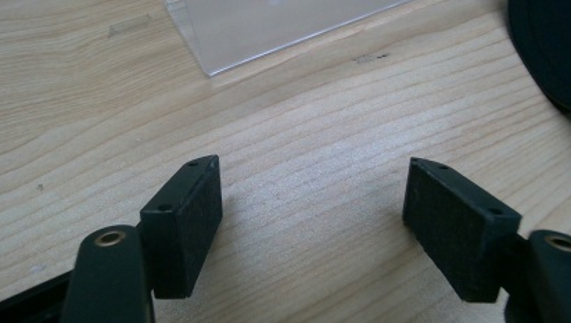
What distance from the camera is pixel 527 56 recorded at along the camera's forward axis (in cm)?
14.5

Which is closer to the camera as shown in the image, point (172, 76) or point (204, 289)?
point (204, 289)

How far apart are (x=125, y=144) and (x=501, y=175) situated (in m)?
0.15

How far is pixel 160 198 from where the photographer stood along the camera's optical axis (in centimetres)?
6.6

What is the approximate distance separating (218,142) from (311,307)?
7.0cm

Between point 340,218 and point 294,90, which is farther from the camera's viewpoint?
point 294,90

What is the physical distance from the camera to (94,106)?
0.13 metres

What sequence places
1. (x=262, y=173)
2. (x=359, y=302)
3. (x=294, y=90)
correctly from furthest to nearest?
(x=294, y=90) > (x=262, y=173) > (x=359, y=302)

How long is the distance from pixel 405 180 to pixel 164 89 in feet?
0.36

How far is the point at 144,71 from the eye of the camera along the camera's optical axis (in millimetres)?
141

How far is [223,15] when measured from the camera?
0.500 feet

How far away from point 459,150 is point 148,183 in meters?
0.12

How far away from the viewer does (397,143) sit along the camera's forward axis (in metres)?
0.12

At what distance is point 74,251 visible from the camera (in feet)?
0.33

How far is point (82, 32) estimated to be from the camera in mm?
154

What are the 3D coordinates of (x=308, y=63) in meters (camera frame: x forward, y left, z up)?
(0.144, -0.011, 0.047)

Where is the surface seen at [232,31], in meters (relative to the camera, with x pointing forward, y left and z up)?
(0.149, 0.027, 0.065)

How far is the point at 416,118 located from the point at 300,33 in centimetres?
7.1

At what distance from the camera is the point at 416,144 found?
0.12 m

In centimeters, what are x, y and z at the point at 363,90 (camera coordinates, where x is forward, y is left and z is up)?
(13.5, -3.5, 3.2)

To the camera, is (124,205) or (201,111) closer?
(124,205)

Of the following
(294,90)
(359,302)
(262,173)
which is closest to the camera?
(359,302)

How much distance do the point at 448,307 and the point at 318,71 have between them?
0.11m
